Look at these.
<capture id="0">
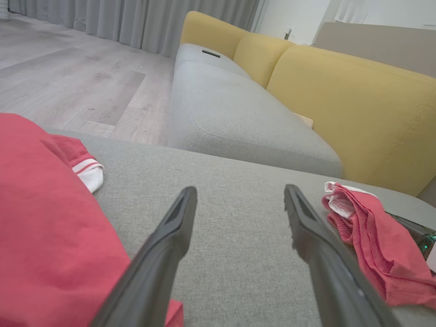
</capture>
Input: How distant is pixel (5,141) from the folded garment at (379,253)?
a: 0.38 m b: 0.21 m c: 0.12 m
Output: a
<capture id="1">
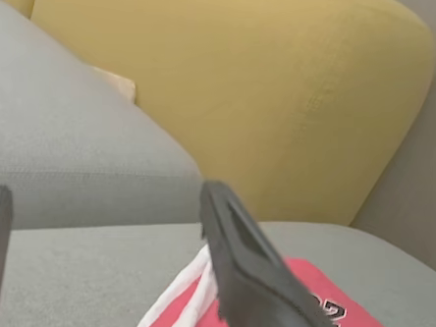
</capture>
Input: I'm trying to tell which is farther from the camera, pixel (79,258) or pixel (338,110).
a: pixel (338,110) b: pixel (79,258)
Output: a
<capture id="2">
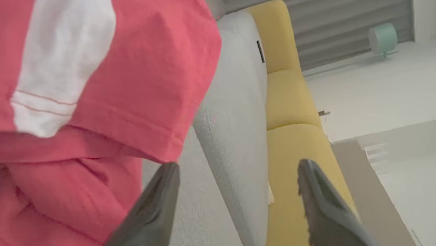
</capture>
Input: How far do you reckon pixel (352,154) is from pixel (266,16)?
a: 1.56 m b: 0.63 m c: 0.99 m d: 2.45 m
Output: a
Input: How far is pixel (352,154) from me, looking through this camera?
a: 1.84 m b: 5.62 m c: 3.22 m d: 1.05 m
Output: a
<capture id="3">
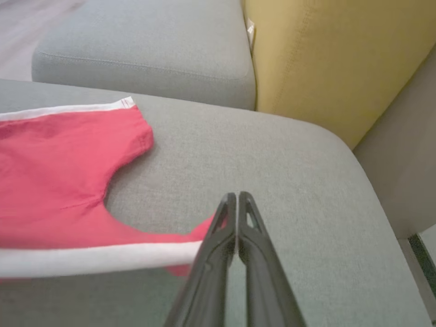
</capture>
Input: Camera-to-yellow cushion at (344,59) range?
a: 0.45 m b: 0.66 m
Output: a
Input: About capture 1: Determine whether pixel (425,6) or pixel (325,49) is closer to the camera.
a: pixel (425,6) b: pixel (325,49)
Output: b
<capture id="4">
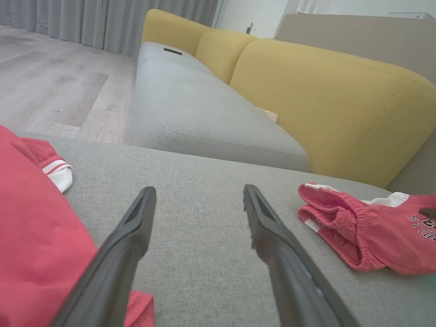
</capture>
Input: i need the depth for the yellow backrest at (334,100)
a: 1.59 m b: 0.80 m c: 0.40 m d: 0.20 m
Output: b
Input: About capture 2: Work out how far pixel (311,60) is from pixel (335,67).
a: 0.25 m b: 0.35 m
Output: b
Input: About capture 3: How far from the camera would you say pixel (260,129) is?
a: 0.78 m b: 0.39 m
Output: b
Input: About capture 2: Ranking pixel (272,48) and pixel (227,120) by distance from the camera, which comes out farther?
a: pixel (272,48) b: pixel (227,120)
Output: a
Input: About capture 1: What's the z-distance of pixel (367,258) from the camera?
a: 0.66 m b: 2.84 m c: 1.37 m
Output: a
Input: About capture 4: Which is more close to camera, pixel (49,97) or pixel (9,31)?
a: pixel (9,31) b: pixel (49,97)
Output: b
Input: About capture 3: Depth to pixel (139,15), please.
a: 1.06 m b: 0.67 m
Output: b
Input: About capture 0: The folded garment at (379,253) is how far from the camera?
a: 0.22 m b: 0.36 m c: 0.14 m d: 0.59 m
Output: a
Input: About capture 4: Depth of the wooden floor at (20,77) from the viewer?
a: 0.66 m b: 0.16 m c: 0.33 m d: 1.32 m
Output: d
